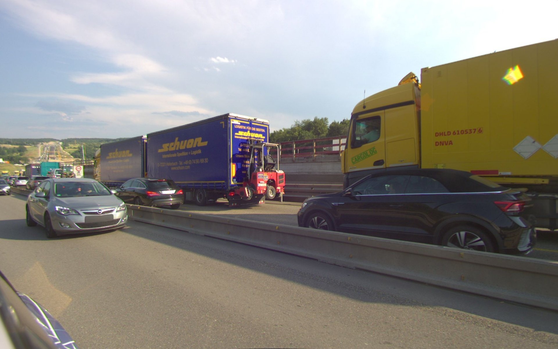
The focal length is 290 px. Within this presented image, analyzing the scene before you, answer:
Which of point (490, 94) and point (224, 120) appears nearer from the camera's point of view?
point (490, 94)

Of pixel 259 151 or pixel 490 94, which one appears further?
pixel 259 151

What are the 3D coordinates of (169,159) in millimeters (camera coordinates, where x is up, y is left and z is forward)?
(725, 5698, 15769)

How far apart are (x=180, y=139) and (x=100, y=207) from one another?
24.8 feet

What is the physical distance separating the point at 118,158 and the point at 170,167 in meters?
7.35

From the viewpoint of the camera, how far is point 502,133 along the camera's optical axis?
6143mm

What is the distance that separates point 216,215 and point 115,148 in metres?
14.2

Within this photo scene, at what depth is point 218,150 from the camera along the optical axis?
42.3ft

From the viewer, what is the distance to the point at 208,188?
13320 millimetres

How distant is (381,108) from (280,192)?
6297mm

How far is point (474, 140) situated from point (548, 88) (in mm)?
1512

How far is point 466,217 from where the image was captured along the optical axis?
4329 mm

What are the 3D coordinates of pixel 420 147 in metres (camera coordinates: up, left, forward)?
(0.63, -3.66, 7.26)

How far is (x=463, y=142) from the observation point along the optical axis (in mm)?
6589

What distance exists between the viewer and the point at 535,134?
5781mm

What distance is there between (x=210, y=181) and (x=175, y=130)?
3985 millimetres

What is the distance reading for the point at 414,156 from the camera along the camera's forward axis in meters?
7.30

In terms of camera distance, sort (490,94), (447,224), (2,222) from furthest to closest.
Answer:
(2,222) → (490,94) → (447,224)

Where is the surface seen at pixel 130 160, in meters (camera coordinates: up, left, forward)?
(0.85, 9.53, 19.20)

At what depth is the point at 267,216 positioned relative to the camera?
1026cm

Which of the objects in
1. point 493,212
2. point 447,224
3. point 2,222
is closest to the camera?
point 493,212

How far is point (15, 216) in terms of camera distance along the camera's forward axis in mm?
11723

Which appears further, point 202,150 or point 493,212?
point 202,150
